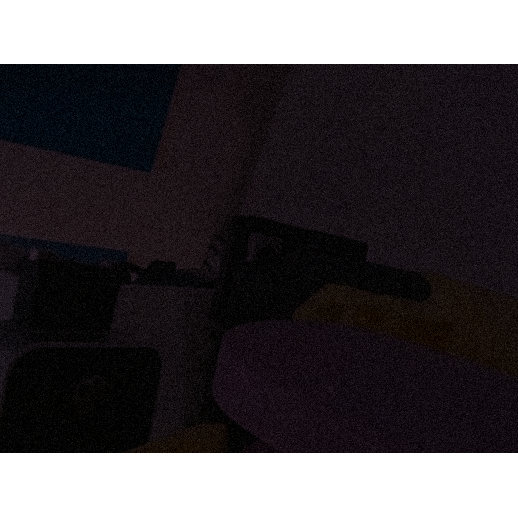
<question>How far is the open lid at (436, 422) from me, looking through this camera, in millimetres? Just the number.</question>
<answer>62</answer>
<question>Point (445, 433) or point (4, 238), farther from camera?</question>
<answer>point (4, 238)</answer>
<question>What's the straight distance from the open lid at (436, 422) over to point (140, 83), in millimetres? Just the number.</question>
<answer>676</answer>
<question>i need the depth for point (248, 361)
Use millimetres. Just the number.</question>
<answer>76</answer>
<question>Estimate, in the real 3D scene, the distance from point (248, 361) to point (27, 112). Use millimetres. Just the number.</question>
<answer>645</answer>
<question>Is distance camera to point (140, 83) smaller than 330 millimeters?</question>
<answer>No</answer>
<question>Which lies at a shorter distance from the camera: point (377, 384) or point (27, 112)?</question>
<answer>point (377, 384)</answer>
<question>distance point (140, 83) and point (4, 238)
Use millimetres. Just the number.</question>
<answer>271</answer>
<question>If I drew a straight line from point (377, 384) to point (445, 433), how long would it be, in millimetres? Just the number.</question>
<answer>13</answer>
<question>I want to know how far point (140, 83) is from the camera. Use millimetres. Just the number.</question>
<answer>667</answer>
